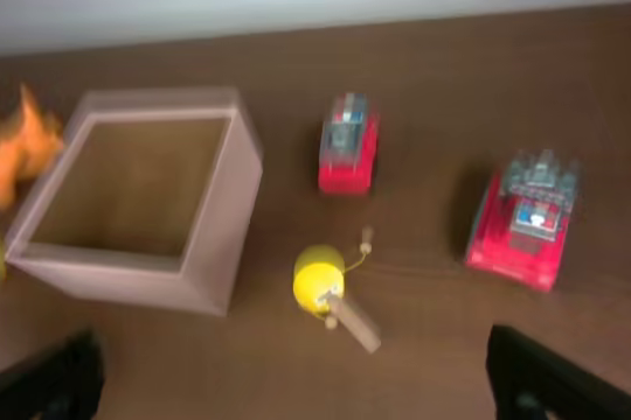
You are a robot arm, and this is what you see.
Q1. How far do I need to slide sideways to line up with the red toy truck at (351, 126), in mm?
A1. right: 64 mm

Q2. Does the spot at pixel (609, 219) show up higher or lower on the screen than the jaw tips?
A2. higher

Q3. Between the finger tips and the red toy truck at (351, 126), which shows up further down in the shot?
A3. the finger tips

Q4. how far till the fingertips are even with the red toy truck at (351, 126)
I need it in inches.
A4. 11.9 in

